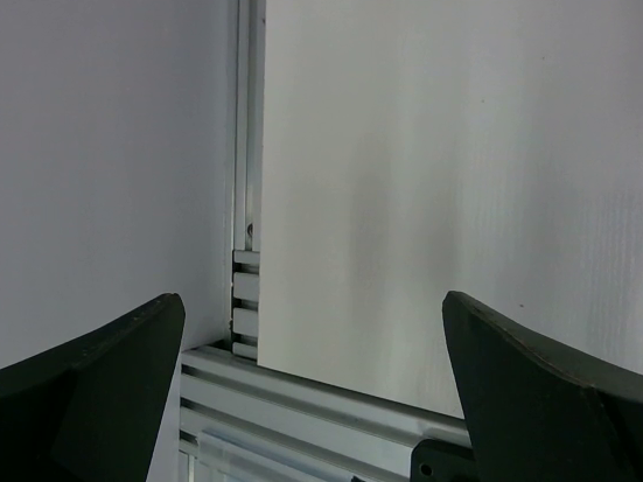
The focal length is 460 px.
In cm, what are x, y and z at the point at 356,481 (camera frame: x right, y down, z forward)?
(1.8, 12.4, 23.4)

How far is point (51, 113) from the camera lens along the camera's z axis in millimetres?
285

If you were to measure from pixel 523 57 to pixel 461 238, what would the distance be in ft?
0.331

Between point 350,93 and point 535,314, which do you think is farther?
point 350,93

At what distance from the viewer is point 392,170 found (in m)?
0.283

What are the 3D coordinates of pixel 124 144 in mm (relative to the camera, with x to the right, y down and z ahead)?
(-145, -71, 331)

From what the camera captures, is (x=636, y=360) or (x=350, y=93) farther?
(x=350, y=93)

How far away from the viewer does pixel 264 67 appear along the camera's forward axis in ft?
1.119

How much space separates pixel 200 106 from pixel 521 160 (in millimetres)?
262

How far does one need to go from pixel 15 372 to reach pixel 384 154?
0.239 metres

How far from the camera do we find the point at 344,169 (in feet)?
0.988

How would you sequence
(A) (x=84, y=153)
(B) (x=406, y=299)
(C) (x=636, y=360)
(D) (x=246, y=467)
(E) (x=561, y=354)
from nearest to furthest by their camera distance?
(E) (x=561, y=354) < (C) (x=636, y=360) < (B) (x=406, y=299) < (A) (x=84, y=153) < (D) (x=246, y=467)

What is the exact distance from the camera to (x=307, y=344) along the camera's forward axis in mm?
322

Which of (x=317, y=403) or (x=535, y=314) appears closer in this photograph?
(x=535, y=314)

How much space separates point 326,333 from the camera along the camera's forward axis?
0.313 meters

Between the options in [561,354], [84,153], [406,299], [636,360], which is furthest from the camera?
[84,153]

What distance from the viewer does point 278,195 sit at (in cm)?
33.1

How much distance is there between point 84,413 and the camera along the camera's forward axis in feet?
0.281

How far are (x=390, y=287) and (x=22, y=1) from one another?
28.1 centimetres

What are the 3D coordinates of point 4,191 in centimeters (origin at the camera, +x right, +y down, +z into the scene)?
(-19.0, -2.9, 26.4)

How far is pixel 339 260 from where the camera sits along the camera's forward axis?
0.306m

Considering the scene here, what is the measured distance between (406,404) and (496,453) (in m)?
0.188

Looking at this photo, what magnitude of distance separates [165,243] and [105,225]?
55mm
